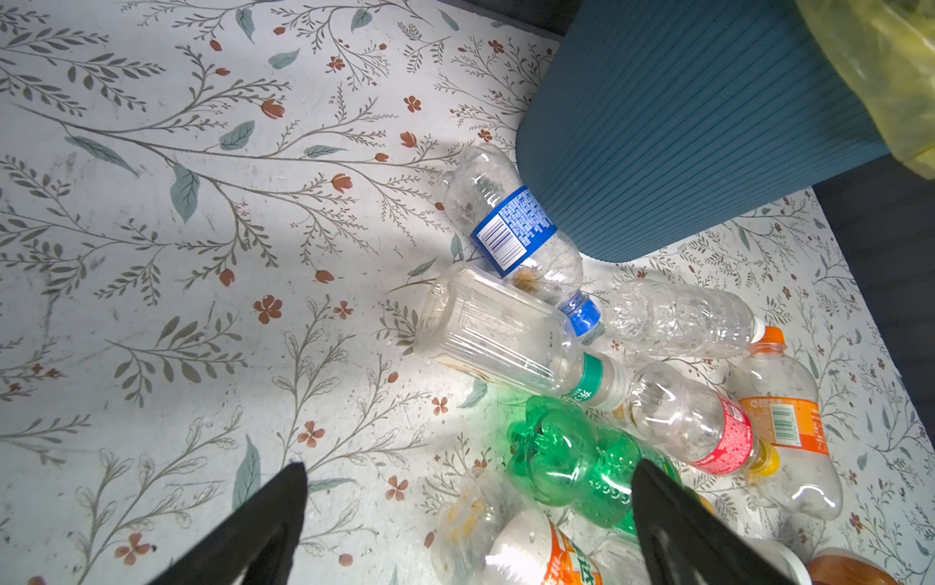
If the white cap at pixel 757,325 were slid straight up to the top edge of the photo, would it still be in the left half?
no
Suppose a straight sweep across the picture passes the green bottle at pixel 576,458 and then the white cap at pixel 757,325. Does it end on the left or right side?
right
